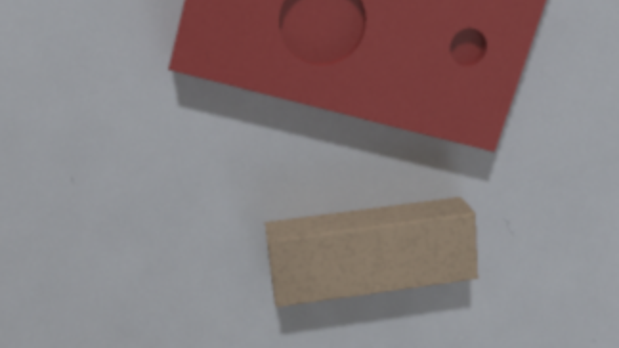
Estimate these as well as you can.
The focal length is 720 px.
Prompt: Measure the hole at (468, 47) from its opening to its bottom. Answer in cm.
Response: 0.6

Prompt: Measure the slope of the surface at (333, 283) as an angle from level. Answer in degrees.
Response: 0

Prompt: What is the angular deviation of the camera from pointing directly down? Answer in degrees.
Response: 19

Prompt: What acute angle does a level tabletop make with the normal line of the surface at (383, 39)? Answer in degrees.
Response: 90

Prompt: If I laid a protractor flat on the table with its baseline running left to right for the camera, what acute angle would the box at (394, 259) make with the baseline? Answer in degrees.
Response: 5

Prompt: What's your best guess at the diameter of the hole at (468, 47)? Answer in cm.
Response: 1.3

